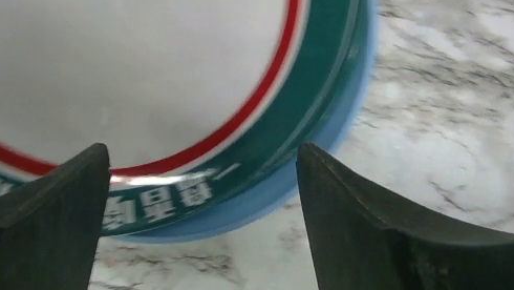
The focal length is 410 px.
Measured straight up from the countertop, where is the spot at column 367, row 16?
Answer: 0.042m
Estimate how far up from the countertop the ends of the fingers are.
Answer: 0.081m
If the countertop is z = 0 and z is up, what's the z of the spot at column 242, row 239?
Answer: 0.000m
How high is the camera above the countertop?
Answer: 0.230m
